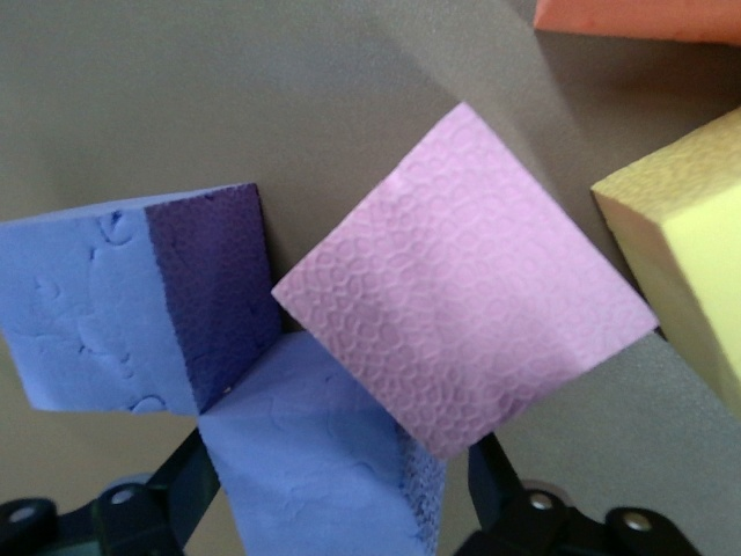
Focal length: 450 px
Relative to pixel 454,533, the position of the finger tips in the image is higher.
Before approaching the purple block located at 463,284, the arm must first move 2.9 cm to the right and 6.8 cm up.
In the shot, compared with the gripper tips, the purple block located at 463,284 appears higher.
